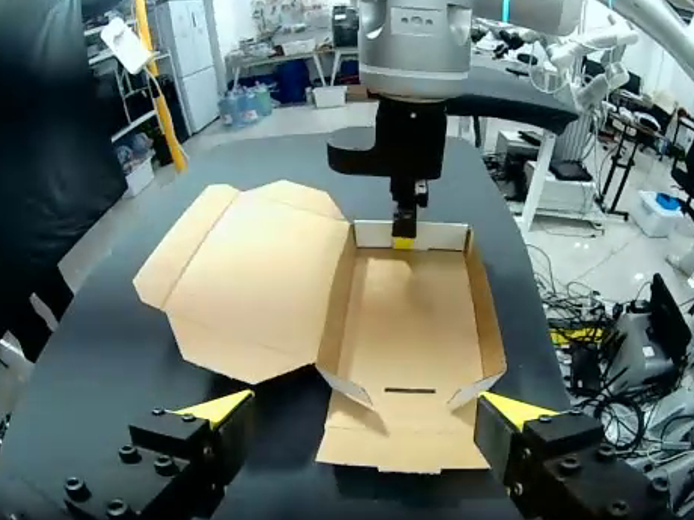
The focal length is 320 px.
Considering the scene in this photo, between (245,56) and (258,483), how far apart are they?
15.996 ft

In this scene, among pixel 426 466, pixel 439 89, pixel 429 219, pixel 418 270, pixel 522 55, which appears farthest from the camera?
pixel 522 55

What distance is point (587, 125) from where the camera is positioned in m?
1.400

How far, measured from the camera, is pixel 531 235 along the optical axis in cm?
159.4

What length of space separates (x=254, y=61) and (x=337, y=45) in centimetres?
117.0

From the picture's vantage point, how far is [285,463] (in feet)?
0.699

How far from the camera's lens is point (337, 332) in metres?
0.293

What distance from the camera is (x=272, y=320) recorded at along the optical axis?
10.10 inches

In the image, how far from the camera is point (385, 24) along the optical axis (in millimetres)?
188

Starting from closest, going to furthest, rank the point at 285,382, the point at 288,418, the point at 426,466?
1. the point at 426,466
2. the point at 288,418
3. the point at 285,382

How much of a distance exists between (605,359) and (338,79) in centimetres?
432.1

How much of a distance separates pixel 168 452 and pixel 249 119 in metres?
3.971

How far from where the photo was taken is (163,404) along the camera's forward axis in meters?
0.253

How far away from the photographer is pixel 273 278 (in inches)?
11.33

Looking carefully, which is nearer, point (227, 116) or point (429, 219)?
point (429, 219)

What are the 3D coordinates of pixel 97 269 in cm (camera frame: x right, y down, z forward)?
(-43.6, 0.6, 43.0)

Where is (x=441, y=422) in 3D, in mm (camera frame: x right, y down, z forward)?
(75, 132, 226)

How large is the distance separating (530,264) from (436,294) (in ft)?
0.473

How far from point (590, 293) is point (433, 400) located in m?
1.520

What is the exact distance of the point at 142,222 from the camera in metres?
0.521

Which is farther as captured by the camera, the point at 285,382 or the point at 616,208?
the point at 616,208

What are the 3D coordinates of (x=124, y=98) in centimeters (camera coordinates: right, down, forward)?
(-225.5, -166.2, 232.2)

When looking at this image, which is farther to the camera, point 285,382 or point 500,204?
point 500,204
